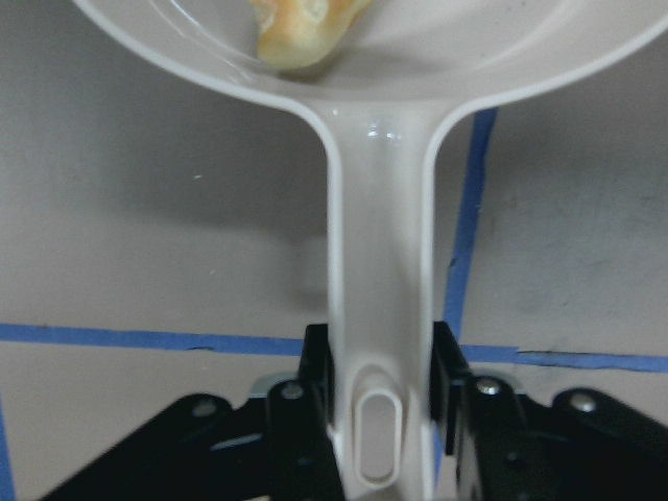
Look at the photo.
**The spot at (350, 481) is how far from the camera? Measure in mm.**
151 millimeters.

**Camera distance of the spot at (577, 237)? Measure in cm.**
23.3 centimeters.

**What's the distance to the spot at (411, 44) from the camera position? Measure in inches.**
7.3 inches.

